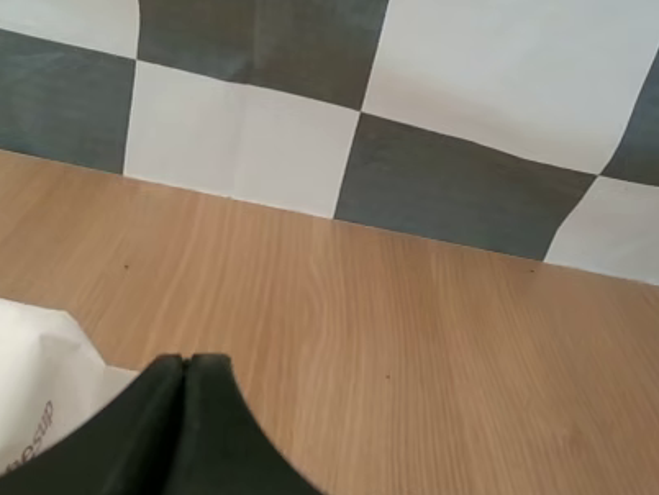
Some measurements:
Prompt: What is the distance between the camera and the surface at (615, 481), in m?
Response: 0.315 m

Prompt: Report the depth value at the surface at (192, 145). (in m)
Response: 0.433 m

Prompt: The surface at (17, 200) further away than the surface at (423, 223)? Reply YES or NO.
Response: NO

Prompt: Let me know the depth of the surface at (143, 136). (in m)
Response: 0.431 m

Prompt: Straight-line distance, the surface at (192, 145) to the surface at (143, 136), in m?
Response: 0.035 m

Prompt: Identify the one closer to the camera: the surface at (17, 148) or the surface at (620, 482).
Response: the surface at (620, 482)

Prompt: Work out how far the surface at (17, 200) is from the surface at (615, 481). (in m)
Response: 0.362 m

